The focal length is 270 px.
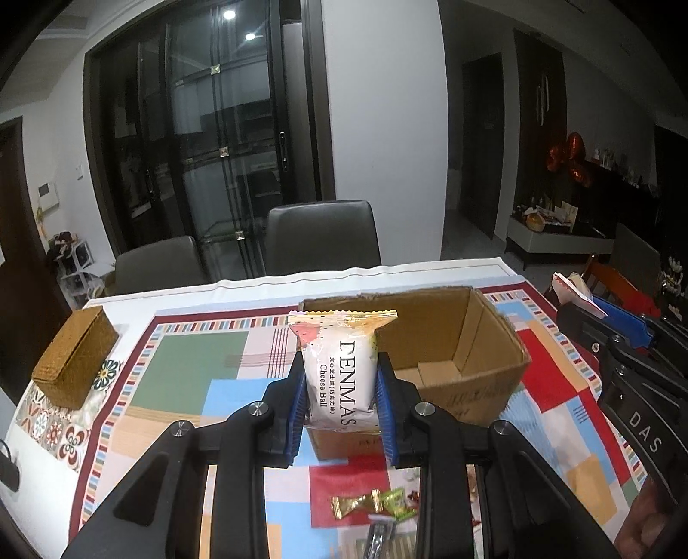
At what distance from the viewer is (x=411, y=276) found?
64.3 cm

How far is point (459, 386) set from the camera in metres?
0.207

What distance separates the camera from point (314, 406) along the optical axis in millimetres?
97

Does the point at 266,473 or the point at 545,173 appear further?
the point at 545,173

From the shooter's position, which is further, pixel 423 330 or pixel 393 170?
pixel 393 170

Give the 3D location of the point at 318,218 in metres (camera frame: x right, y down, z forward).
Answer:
(-0.075, -0.251, 0.870)

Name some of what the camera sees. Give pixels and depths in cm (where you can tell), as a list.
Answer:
- woven box (75, 357)
- open cardboard box (486, 344): 30.1 cm
- patterned tablecloth (189, 366): 42.9 cm

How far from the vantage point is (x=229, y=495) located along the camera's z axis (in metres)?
0.042

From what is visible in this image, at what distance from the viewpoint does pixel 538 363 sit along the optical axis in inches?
14.53

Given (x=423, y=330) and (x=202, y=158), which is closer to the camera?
(x=423, y=330)

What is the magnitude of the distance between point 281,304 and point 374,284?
0.722 ft

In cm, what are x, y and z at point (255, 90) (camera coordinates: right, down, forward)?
(-43.9, -103.9, 101.7)

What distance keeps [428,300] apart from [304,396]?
0.273 metres

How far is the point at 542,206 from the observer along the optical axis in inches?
73.98

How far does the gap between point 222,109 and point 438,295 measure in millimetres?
1430

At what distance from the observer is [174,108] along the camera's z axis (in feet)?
3.276

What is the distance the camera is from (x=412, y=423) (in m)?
0.070

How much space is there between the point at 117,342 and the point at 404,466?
72.2 centimetres
